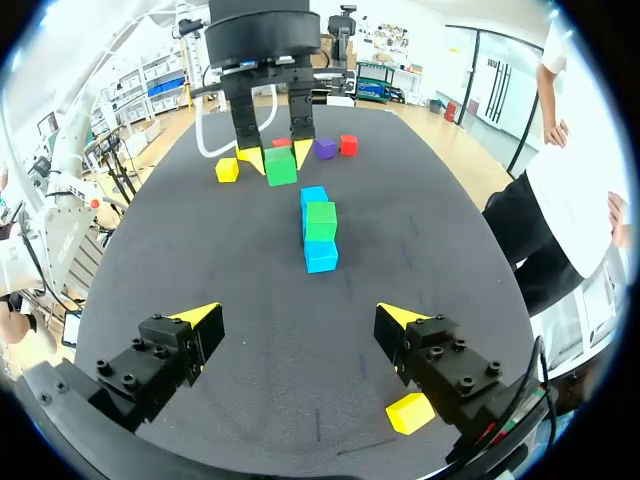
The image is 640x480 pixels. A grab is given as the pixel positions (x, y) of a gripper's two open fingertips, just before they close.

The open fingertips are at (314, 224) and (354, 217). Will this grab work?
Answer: No

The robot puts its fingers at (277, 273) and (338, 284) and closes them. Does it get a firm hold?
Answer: No

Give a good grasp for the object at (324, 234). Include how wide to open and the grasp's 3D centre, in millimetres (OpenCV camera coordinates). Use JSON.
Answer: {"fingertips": [[295, 240], [343, 237]], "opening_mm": 51, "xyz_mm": [14, 6, 225]}

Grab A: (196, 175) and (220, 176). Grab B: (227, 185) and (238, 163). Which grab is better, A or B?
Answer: B

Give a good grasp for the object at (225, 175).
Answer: [[215, 174], [243, 173]]

